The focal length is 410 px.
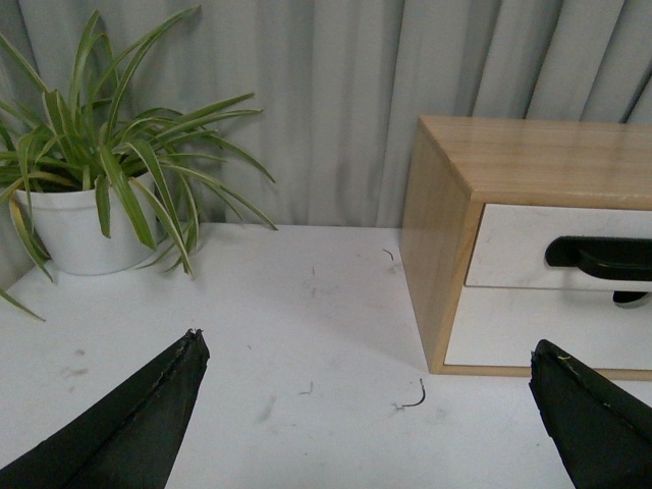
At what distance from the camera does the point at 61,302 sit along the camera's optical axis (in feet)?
1.693

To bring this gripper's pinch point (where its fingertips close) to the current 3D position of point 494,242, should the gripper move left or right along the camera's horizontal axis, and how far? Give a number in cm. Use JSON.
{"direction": "right", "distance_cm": 13.2}

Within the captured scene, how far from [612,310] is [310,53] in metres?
0.484

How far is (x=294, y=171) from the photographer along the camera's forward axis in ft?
2.191

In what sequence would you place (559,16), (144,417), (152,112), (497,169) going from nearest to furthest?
(144,417) → (497,169) → (559,16) → (152,112)

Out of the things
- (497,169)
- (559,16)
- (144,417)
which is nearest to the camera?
(144,417)

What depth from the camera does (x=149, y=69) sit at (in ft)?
1.910

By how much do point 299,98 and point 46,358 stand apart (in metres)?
0.463

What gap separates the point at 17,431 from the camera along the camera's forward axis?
361 mm

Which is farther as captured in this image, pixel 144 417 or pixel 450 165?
pixel 450 165

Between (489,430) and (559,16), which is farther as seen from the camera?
(559,16)

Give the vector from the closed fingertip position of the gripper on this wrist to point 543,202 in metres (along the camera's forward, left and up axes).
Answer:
(0.220, -0.164, 0.060)

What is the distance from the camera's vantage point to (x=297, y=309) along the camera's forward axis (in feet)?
1.721

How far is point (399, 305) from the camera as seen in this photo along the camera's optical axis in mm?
536

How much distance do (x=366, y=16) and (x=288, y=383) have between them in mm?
469

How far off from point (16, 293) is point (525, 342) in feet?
2.023

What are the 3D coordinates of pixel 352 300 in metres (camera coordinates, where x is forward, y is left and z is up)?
(0.543, -0.036, -0.066)

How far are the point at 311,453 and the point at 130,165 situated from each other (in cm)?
41.0

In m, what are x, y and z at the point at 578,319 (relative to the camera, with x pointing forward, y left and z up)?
(0.382, -0.239, -0.065)

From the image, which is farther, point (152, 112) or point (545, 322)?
point (152, 112)

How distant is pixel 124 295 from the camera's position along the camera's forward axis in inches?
20.95

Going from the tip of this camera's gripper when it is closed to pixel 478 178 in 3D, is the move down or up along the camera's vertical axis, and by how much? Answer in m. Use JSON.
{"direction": "up", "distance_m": 0.082}

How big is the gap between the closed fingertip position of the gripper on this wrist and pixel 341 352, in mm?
369

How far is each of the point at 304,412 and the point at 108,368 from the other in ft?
0.703

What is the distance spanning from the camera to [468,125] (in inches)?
20.20

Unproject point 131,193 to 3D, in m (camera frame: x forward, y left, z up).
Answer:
(0.465, 0.223, 0.066)

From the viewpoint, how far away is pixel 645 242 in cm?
34.0
